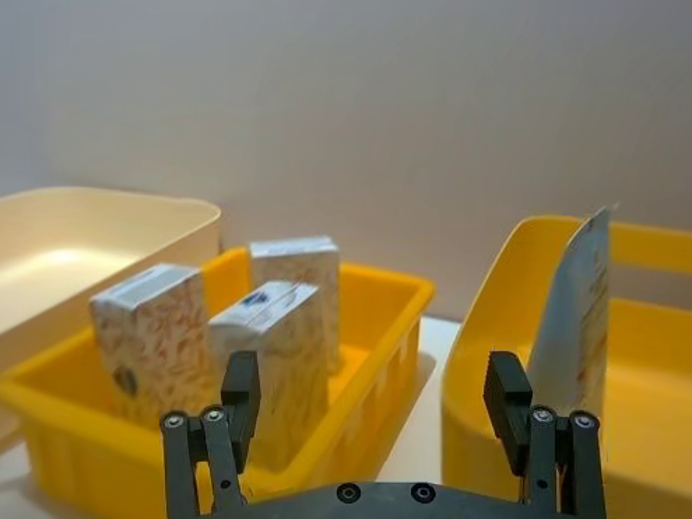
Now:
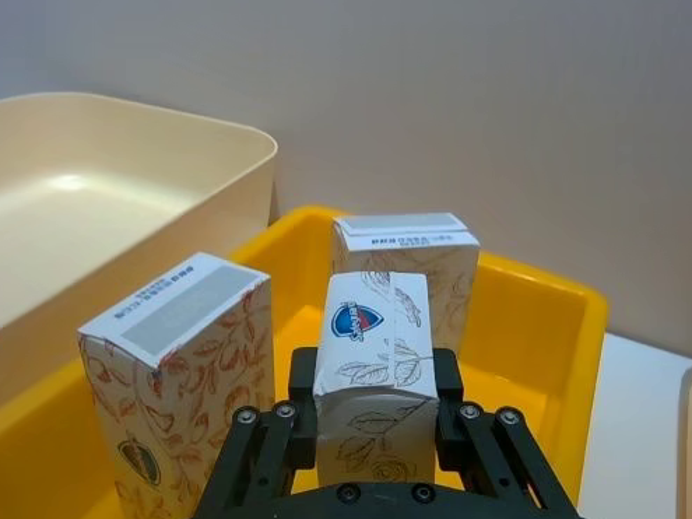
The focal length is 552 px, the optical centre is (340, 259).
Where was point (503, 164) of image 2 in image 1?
[377, 209]
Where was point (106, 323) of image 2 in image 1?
[105, 295]
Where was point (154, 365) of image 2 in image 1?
[133, 308]
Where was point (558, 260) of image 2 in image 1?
[426, 275]
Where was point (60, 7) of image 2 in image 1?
[56, 125]
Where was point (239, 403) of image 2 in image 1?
[187, 350]
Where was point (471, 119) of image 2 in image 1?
[352, 181]
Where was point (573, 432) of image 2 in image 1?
[385, 345]
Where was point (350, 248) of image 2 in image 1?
[254, 256]
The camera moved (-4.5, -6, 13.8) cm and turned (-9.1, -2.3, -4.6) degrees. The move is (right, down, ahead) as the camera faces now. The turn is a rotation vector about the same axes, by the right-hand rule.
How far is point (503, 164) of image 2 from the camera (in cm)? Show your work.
Same point in image 1: (377, 209)
Lens distortion: small
Without the rotation = (377, 209) rotated by (9.1, 2.3, 4.6) degrees = (408, 122)
Shift in x = 408 - 503 = -95 px
Pixels from centre = 408 - 340 = 68 px
Depth = (focal length · move right - pixels from centre · move ahead) / shift = (552 · (-4.5) - 68 · 13.8) / (-95) = (-2484 - 938.4) / (-95) = -3422.4 / (-95) = 36.0 cm
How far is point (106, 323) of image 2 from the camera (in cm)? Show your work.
Same point in image 1: (105, 295)
Lens distortion: small
Without the rotation = (105, 295) rotated by (9.1, 2.3, 4.6) degrees = (131, 189)
Shift in y = 189 - 323 = -134 px
Pixels from centre = 189 - 259 = -70 px
Depth = (focal length · move down - pixels from centre · move ahead) / shift = (552 · (-6) - (-70) · 13.8) / (-134) = (-3312 - (-966)) / (-134) = -2346 / (-134) = 17.5 cm
